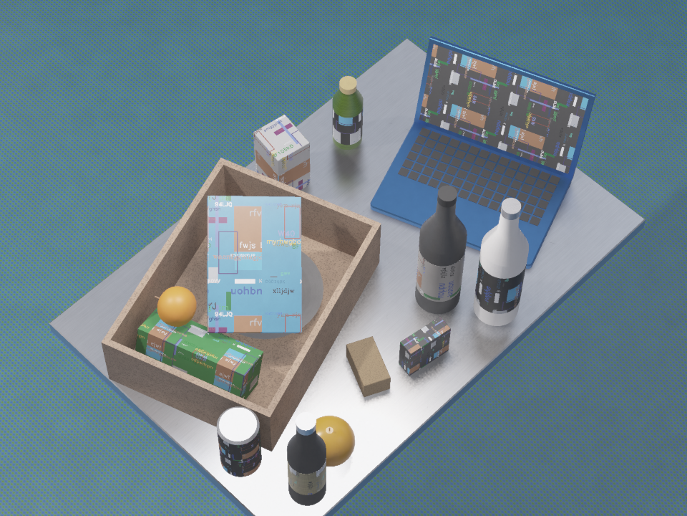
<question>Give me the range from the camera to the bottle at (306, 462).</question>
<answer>2.67 m.</answer>
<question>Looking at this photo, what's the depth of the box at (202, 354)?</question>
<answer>2.83 m.</answer>
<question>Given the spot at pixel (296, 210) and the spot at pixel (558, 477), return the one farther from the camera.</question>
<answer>The spot at pixel (558, 477).</answer>
